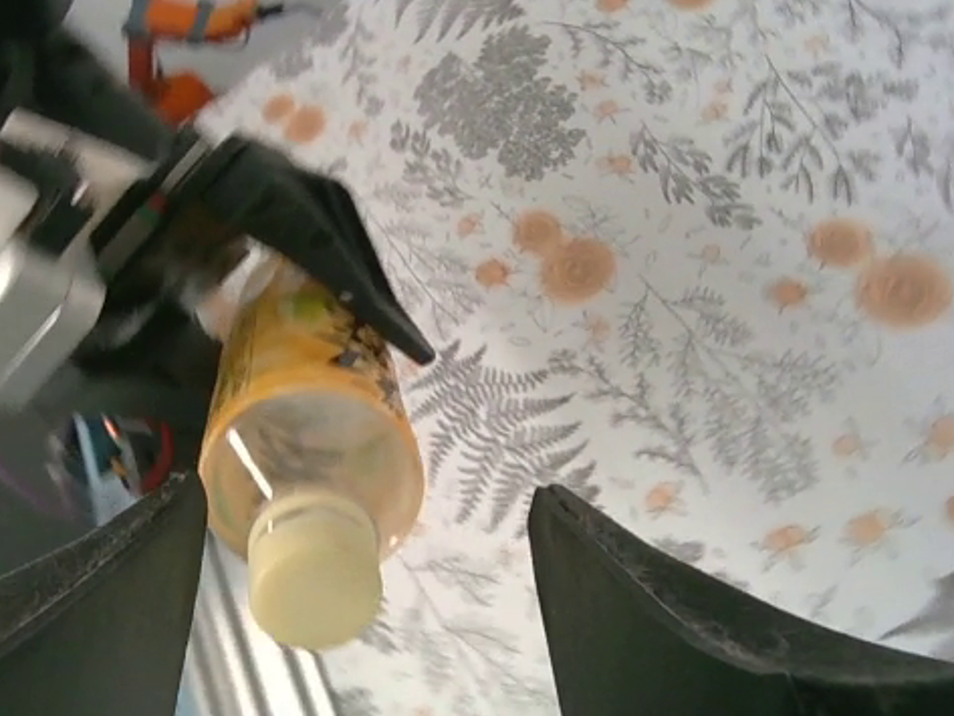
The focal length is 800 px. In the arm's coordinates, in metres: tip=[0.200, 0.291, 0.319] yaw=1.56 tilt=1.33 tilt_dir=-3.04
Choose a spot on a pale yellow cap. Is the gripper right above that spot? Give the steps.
Pale yellow cap: at (315, 541)
Spot straight below the gripper: (636, 664)
Error right in the picture ≈ -0.023 m
Error up in the picture ≈ -0.001 m
Picture right, in the arm's axes = (cos(yaw), sin(yaw)) = (cos(1.56), sin(1.56)) = (0.011, 1.000)
Picture up, in the arm's axes = (-sin(yaw), cos(yaw)) = (-1.000, 0.011)
Move = error right × picture right + error up × picture up = -0.023 × (0.011, 1.000) + (-0.001) × (-1.000, 0.011) = (0.001, -0.023) m
New position = tip + move = (0.200, 0.291) + (0.001, -0.023) = (0.201, 0.268) m
Length of the move = √(0.001² + (-0.023)²) = 0.023 m
Lined up (within 0.02 m)? 0.023 ≥ 0.02, so no
